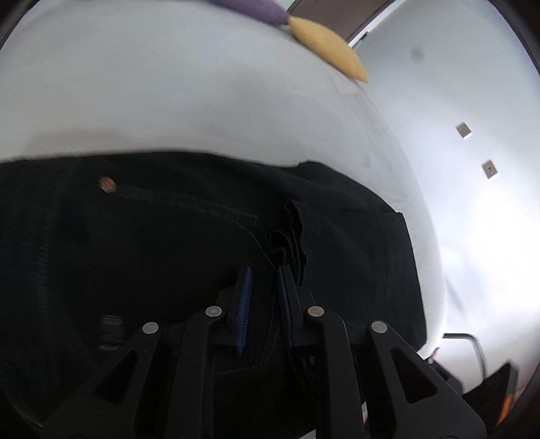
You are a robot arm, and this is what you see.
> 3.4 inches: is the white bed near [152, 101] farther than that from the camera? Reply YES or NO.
YES
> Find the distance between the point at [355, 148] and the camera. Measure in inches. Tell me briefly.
About 16.3 inches from the camera.
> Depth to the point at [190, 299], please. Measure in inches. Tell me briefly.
About 4.7 inches.
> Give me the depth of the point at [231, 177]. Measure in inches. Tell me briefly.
Looks like 6.5 inches.
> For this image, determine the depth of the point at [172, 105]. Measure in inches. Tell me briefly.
About 8.4 inches from the camera.
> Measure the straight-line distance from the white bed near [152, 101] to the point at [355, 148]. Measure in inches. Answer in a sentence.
I'd say 15.8 inches.
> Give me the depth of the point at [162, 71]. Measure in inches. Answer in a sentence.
It's about 8.7 inches away.
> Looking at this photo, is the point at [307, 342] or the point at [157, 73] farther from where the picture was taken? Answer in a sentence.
The farther one is the point at [157, 73].
